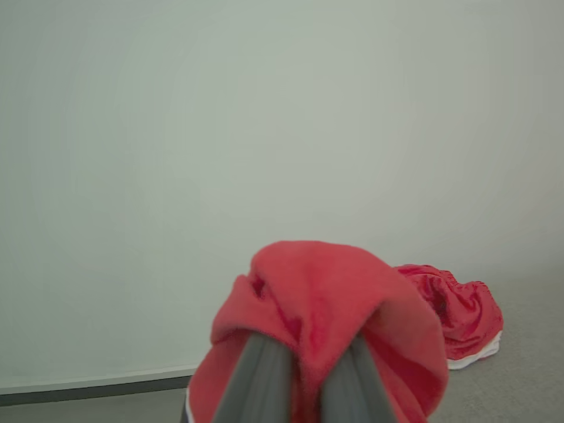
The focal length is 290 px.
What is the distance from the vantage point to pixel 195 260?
0.704m

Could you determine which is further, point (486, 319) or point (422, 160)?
point (422, 160)

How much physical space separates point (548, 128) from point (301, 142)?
565 millimetres

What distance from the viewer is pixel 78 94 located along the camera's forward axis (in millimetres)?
624

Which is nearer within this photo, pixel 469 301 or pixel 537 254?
pixel 469 301

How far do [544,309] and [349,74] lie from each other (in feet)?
1.736

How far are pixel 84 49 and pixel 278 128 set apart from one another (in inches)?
15.81

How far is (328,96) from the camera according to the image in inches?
23.82

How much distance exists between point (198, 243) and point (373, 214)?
0.418 metres

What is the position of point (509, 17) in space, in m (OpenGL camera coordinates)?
(0.461, 0.397, -0.546)

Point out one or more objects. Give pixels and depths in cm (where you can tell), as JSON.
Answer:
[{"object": "hanging jersey", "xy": [319, 287]}, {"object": "crumpled jersey", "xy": [460, 311], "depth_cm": 27.4}]

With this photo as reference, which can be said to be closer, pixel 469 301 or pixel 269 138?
pixel 469 301

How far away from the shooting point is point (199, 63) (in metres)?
0.602

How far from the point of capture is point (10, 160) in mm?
663

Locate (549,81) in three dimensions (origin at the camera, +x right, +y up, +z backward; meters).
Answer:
(0.578, 0.287, -0.566)

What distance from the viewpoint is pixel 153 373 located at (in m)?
0.782

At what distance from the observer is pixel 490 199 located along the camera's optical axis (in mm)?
638

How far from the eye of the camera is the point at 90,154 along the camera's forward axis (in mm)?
653
